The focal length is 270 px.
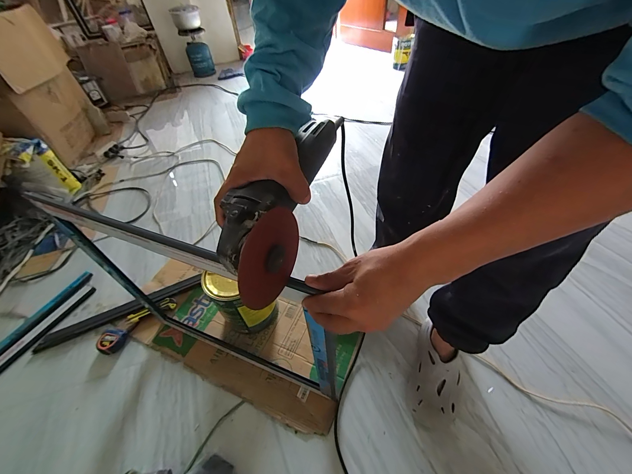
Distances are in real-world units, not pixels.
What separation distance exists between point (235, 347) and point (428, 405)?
0.515 metres

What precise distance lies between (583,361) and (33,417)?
1.455 metres

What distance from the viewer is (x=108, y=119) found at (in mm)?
1934

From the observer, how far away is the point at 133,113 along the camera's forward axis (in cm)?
210.7

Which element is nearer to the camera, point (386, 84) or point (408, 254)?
point (408, 254)

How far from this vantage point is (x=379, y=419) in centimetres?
64.8

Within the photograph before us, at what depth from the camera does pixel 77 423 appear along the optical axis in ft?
2.247

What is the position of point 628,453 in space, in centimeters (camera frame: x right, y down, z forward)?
(68.8, 47.8, 59.5)

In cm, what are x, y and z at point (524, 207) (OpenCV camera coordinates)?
(16.1, -2.3, 20.8)

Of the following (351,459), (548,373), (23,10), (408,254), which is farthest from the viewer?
(23,10)

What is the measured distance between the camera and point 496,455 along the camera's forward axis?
592 millimetres

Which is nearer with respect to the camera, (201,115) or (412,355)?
(412,355)

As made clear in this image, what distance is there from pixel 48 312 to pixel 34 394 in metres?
0.266

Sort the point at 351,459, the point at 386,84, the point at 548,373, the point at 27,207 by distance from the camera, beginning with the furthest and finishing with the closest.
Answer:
1. the point at 386,84
2. the point at 27,207
3. the point at 548,373
4. the point at 351,459

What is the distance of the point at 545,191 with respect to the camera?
0.199m

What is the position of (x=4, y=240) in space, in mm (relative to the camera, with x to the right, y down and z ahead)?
(-1286, 15, 1115)

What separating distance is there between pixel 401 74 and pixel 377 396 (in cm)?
254.0

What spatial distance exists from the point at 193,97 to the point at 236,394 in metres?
2.411

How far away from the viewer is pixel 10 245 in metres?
1.102

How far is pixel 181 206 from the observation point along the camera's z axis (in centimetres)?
127.0

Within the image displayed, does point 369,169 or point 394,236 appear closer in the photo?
point 394,236

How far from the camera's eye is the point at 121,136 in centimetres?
184.6

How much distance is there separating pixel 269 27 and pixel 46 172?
1596 mm
